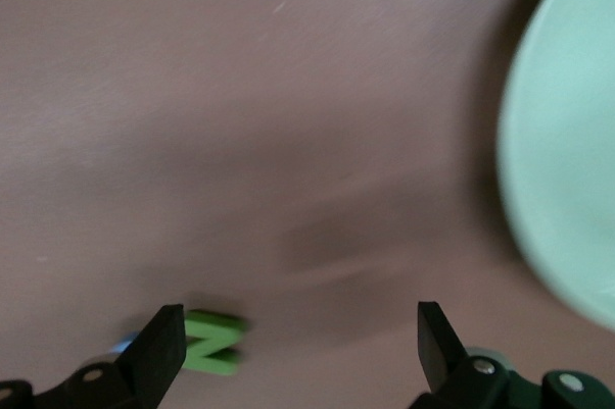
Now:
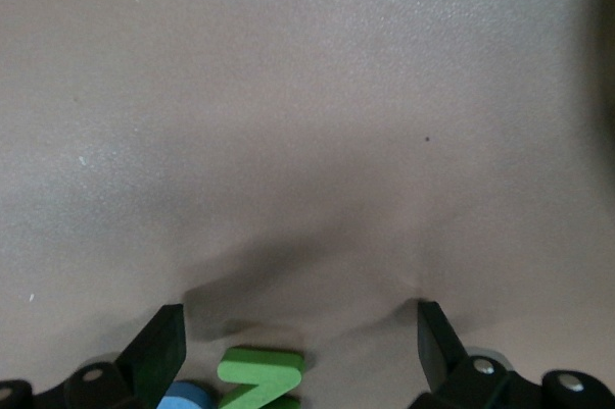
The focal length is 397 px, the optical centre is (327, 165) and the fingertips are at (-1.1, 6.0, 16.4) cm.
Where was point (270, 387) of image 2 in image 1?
[216, 341]
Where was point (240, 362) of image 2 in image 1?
[197, 322]
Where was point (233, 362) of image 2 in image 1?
[192, 321]
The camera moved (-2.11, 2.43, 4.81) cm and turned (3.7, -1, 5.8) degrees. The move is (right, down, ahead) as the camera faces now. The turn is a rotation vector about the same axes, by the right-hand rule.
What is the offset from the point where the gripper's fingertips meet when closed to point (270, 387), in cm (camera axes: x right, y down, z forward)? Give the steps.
Match in image 1: (216, 341)
Lens distortion: small
Without the rotation = (216, 341) rotated by (-3.7, 1, -5.8) degrees = (240, 382)
Shift in x = 240 - 270 = -30 px
Pixels from centre = 240 - 327 = -87 px
Depth = (focal length * move right - pixels from centre * move ahead) / shift = (397 * (-2.11) - (-87) * 4.81) / (-30) = (-837.67 - (-418.47)) / (-30) = -419.2 / (-30) = 14.0 cm
Right of the camera = (x - centre x) * depth / focal length = (270 - 327) * 14.0 / 397 = -2.0 cm
Down from the camera = (y - centre y) * depth / focal length = (387 - 165) * 14.0 / 397 = 7.8 cm
From the fingertips = (right, down, depth) - fingertips = (-2.0, 7.8, 14.0) - (-1.1, 6.0, 16.4) = (-0.9, 1.8, -2.4) cm
Between the fingers? maybe
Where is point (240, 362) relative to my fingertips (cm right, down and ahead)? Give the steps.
Match in image 1: (197, 322)
Lens distortion: small
Without the rotation = (197, 322) rotated by (-3.7, 1, -5.8) degrees = (219, 364)
Shift in x = 219 - 240 = -21 px
Pixels from centre = 219 - 327 = -108 px
Depth = (focal length * move right - pixels from centre * move ahead) / shift = (397 * (-2.11) - (-108) * 4.81) / (-21) = (-837.67 - (-519.48)) / (-21) = -318.19 / (-21) = 15.2 cm
Right of the camera = (x - centre x) * depth / focal length = (240 - 327) * 15.2 / 397 = -3.3 cm
Down from the camera = (y - centre y) * depth / focal length = (362 - 165) * 15.2 / 397 = 7.5 cm
From the fingertips = (right, down, depth) - fingertips = (-3.3, 7.5, 15.2) - (-1.1, 6.0, 16.4) = (-2.2, 1.5, -1.2) cm
Between the fingers? maybe
